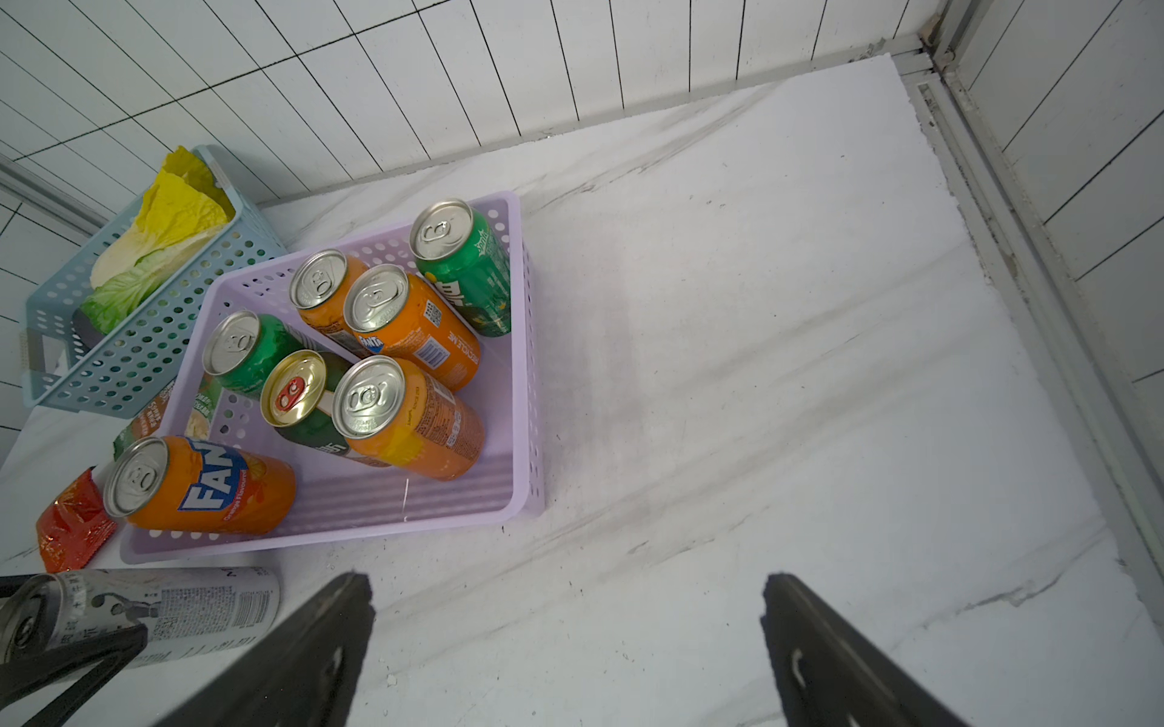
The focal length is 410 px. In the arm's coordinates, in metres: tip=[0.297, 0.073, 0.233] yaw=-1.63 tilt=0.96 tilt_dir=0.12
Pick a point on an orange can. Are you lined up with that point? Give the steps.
Orange can: at (195, 484)
Spot straight below the gripper: (647, 592)
Offset right in the picture ≈ -0.316 m
Offset up in the picture ≈ 0.062 m
Picture right, in the arm's axes = (cos(yaw), sin(yaw)) = (cos(-1.63), sin(-1.63)) = (-0.059, -0.998)
Picture up, in the arm's axes = (-sin(yaw), cos(yaw)) = (0.998, -0.059)
Move = offset right · picture right + offset up · picture up = -0.316 · (-0.059, -0.998) + 0.062 · (0.998, -0.059) = (0.081, 0.312) m
New position = tip + move = (0.297, 0.073) + (0.081, 0.312) = (0.378, 0.385) m
Length of the move = √(0.081² + 0.312²) = 0.322 m
Lined up (within 0.02 m)? 0.322 ≥ 0.02, so no
